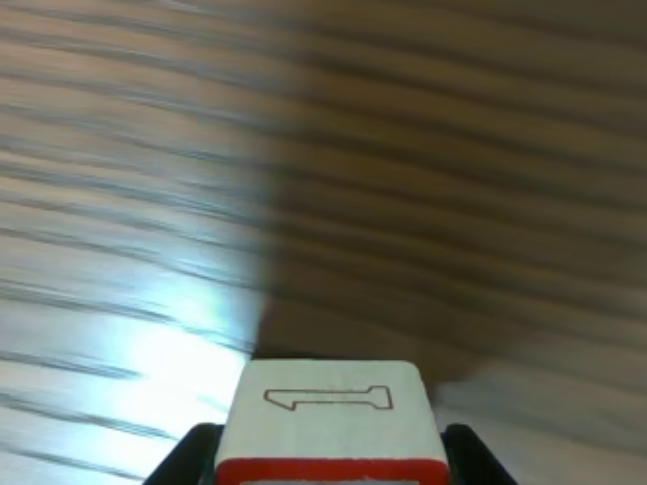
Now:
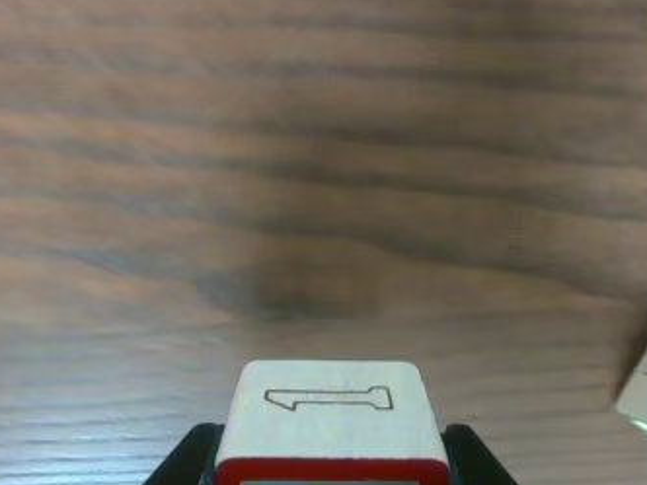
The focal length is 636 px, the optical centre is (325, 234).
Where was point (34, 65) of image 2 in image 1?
out of view
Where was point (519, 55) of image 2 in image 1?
out of view
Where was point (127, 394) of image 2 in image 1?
out of view
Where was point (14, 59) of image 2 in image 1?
out of view
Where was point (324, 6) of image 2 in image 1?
out of view
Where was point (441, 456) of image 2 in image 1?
on the gripper
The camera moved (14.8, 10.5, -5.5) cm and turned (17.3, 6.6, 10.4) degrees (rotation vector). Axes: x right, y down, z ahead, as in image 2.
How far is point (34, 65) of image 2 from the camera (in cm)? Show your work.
In image 1: out of view, so can't triangulate
Estimated depth ~ 15.6 cm
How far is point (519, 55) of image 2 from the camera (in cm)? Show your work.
In image 1: out of view, so can't triangulate
Estimated depth ~ 16.5 cm
